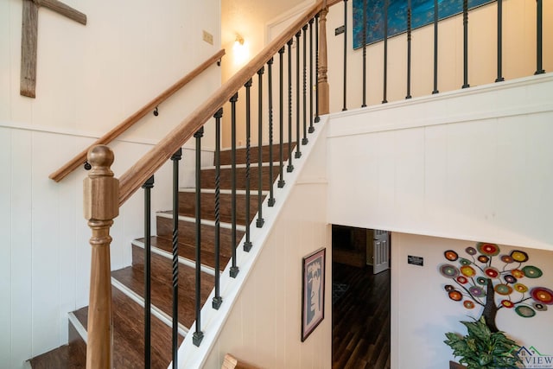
Input: how long is the black metal baluster at (199, 331) actually, not in the image
Give it in m. Digits only.
Output: 0.87
Input: Give me the width of the wooden handrail at (133, 118), please. Give it in m. Digits only.
Output: 0.05
Input: What's the camera's distance to the wooden handrail at (133, 118), in m? Digits only.
Output: 2.06
Input: If you measured the decorative flower wall sculpture at (494, 282) with a tape, what would you get along its longest side, in m? Digits only.
Output: 1.02
Input: How long is it, the newel post cap at (100, 186), in m? Digits only.
Output: 0.22
Input: Looking at the newel post cap at (100, 186), how wide is it, in m? Digits only.
Output: 0.10
